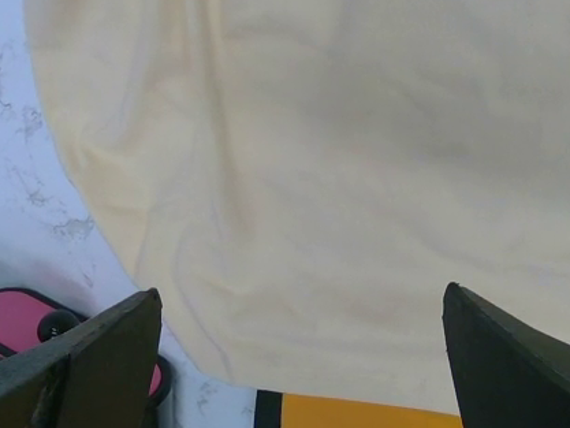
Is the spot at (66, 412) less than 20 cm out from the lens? Yes.
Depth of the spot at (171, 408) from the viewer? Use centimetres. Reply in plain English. The camera is separated from the spot at (171, 408) by 43.5 cm.
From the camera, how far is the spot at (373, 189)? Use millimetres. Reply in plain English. The spot at (373, 189) sits 275 mm from the camera.
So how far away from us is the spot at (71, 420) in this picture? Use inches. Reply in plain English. The camera sees the spot at (71, 420) at a depth of 3.7 in.
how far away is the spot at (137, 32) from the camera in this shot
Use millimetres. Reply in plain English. The spot at (137, 32) lies at roughly 308 mm from the camera.
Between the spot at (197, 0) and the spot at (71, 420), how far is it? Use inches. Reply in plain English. Measured point to point, the spot at (71, 420) and the spot at (197, 0) are 9.4 in apart.
